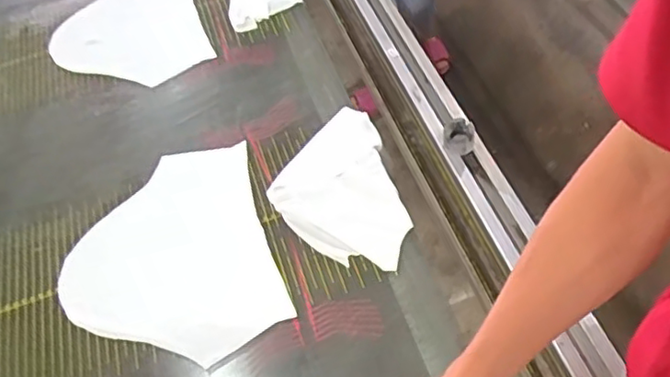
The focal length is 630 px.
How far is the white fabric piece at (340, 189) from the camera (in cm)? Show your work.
Edges: (291, 160), (397, 268)
Actual span ≈ 18.9 cm
Apparent span = √((397 − 291)² + (268 − 160)²) = 151 px
Distance from the camera = focal length × actual span ÷ apparent span = 630 × 18.9 ÷ 151 = 78.9 cm
